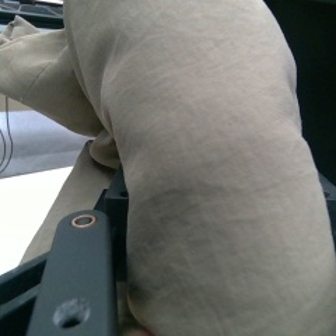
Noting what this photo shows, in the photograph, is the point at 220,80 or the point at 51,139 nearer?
the point at 220,80

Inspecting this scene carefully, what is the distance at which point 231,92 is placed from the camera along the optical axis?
0.226 feet

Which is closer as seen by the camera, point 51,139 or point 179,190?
point 179,190

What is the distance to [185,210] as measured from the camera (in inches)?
2.56

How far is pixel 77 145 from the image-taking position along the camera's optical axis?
6.479 ft

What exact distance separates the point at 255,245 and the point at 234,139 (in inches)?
0.89

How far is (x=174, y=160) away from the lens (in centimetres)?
6.7

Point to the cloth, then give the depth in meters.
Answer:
[212,160], 0.064 meters

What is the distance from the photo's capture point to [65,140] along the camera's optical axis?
1.996 metres

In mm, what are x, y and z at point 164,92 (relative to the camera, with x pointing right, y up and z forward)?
(-1, 18, 71)

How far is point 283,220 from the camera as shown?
0.062 meters

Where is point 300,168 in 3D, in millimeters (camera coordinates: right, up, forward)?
(30, 0, 67)

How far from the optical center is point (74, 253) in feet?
0.210

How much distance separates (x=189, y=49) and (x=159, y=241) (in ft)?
0.150

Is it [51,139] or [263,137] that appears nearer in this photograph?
[263,137]

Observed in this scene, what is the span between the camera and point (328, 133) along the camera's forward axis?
104.3 centimetres

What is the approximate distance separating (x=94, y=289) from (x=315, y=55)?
122.4 centimetres
